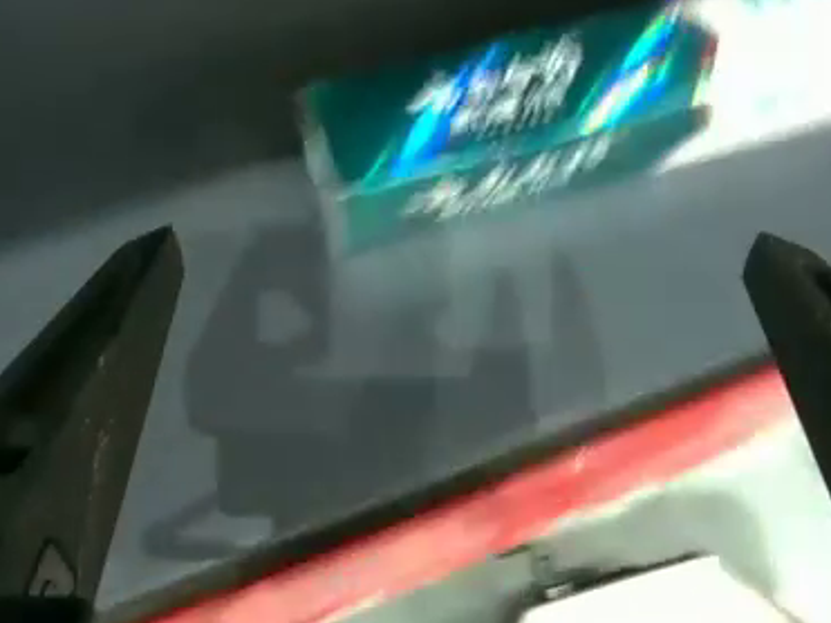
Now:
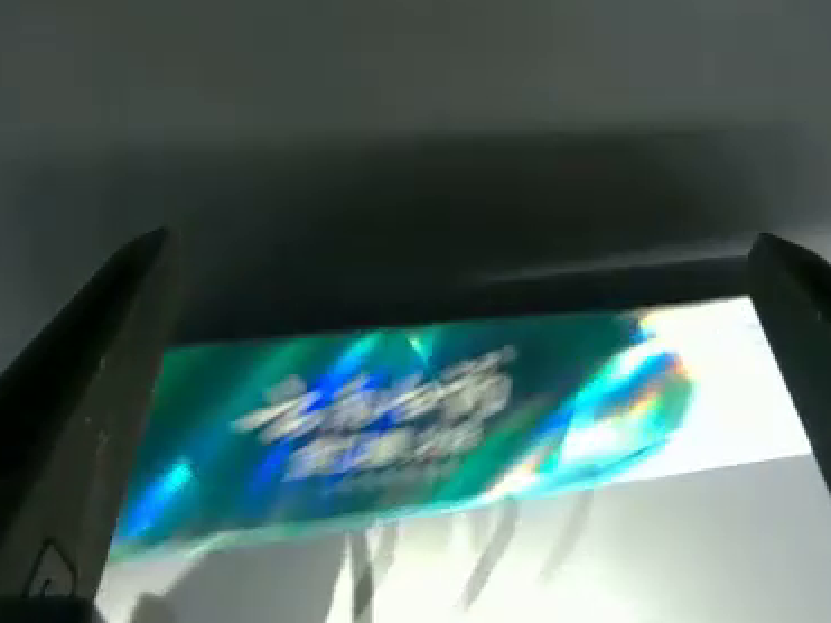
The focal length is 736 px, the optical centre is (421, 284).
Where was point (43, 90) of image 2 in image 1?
[235, 6]
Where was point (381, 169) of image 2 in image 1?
[475, 10]
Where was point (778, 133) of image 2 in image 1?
out of view
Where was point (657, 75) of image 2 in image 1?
out of view
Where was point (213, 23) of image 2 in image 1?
out of view
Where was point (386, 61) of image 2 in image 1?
out of view
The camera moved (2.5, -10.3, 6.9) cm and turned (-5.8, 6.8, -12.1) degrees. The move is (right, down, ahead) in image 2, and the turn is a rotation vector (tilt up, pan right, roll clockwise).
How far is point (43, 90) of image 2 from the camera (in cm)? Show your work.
In image 1: (235, 6)
Lens distortion: small
Corrected for the turn = (235, 6) rotated by (5.8, -6.8, 12.1) degrees = (205, -140)
Disparity in y = -140 - 90 = -230 px
Pixels from centre = -140 - 284 = -424 px
Depth = (focal length · move down - pixels from centre · move ahead) / disparity = (736 · (-10.3) - (-424) · 6.9) / (-230) = (-7580.8 - (-2925.6)) / (-230) = -4655.2 / (-230) = 20.2 cm
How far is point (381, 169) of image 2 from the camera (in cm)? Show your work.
In image 1: (475, 10)
Lens distortion: small
Corrected for the turn = (475, 10) rotated by (5.8, -6.8, 12.1) degrees = (455, -67)
Disparity in y = -67 - 169 = -236 px
Pixels from centre = -67 - 284 = -351 px
Depth = (focal length · move down - pixels from centre · move ahead) / disparity = (736 · (-10.3) - (-351) · 6.9) / (-236) = (-7580.8 - (-2421.9)) / (-236) = -5158.9 / (-236) = 21.9 cm
